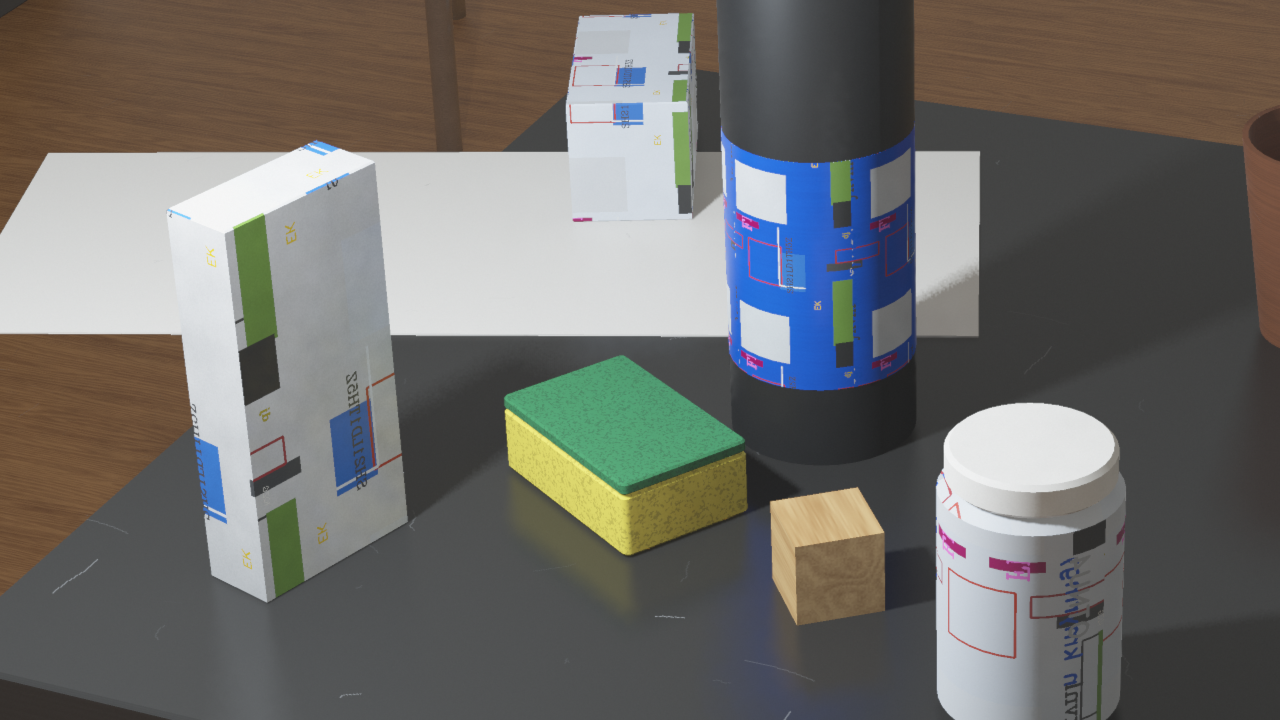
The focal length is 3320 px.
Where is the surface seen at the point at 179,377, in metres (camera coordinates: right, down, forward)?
(-0.436, 0.017, 3.142)

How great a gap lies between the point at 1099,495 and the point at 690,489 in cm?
24.7

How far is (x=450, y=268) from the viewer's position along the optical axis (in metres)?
1.738

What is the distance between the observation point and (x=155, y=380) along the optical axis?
10.300 ft

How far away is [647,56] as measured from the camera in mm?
1799

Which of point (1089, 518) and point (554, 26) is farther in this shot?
point (554, 26)

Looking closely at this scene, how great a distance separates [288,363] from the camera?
142.4cm

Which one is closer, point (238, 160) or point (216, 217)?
point (216, 217)

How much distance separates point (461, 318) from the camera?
1687mm

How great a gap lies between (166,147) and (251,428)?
2233mm

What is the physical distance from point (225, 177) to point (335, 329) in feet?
1.414

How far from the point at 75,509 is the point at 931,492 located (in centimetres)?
155.4

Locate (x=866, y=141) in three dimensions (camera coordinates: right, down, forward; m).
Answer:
(0.100, -0.097, 1.469)

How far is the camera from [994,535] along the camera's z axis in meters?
1.290

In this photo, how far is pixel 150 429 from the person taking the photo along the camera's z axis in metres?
3.056

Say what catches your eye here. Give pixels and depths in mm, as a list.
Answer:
- box (289, 367): 1425 mm
- sponge (626, 454): 1483 mm

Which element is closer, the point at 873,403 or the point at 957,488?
the point at 957,488

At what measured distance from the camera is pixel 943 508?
1.309 meters
